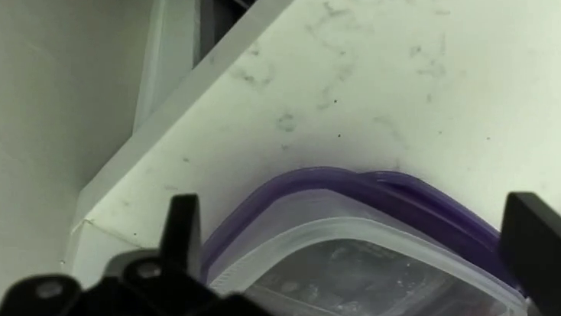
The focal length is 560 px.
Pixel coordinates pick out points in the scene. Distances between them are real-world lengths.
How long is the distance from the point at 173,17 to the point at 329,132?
0.346 m

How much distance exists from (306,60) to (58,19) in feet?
1.043

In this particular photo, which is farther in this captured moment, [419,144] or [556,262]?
[419,144]

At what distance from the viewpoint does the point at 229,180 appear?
358 mm

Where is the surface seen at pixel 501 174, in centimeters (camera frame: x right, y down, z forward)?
(14.4, 1.1, 37.5)

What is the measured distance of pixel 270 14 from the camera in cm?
30.3

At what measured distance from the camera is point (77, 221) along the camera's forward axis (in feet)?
1.256

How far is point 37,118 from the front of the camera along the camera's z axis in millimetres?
425

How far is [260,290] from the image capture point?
0.380 meters

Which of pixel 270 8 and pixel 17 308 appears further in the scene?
pixel 270 8

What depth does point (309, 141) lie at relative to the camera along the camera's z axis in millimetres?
344

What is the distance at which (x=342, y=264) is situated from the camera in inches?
14.71

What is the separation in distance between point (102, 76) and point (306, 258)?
27.7cm

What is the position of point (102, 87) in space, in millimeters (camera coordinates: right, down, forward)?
(-164, -65, 506)

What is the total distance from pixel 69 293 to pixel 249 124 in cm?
23.4

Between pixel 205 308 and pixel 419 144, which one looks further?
pixel 419 144

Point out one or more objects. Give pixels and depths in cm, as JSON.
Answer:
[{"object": "purple lid", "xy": [319, 178], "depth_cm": 33.3}]

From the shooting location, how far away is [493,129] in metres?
0.350
